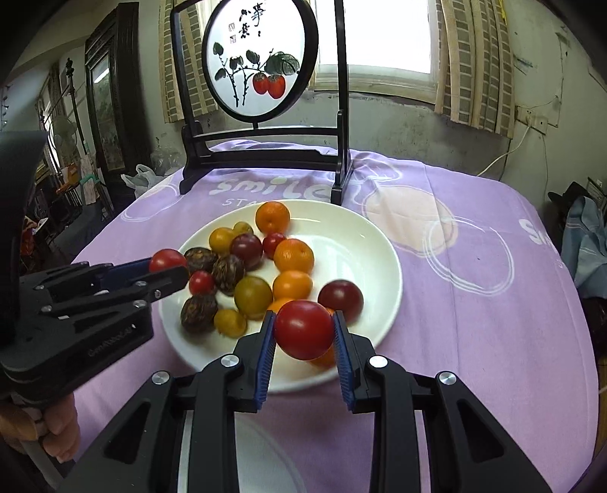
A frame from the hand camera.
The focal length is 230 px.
Q: In a re-render with exponential distance fog, which would show stronger contrast, the red tomato at (302, 324) or the orange fruit at (291, 255)?
(a) the orange fruit (b) the red tomato
A: b
Q: If the lens is focused on the red tomato at (302, 324), should I tell the photographer to turn the focus farther or nearer to sharpen the orange fruit at (291, 255)?
(a) nearer (b) farther
A: b
